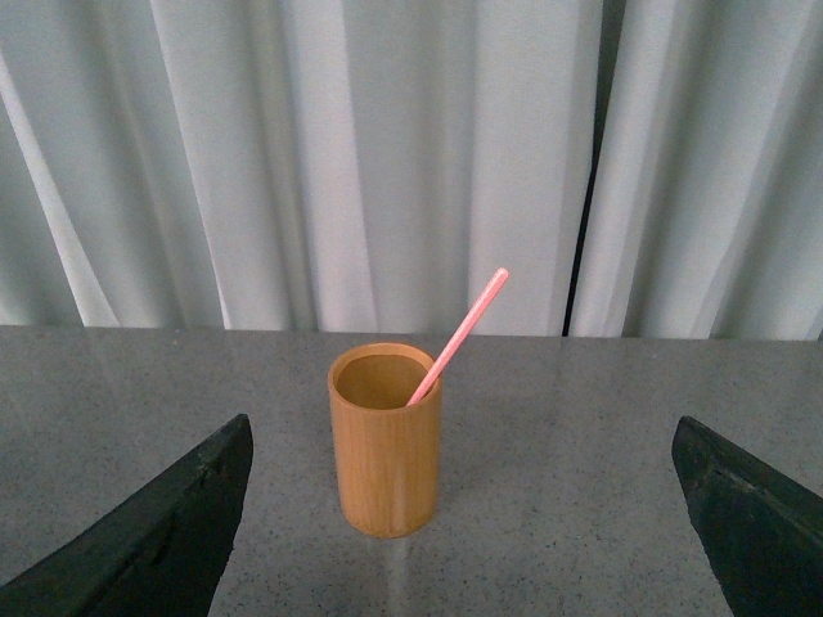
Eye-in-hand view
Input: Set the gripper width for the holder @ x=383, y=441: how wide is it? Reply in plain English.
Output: About 2.9 in, judging by the image.
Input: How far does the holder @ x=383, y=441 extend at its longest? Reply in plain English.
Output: I'd guess 5.8 in.
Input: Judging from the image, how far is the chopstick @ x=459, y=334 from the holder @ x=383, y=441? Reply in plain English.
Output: 3.4 in or so.
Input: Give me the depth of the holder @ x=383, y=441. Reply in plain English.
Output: About 13.2 in from the camera.
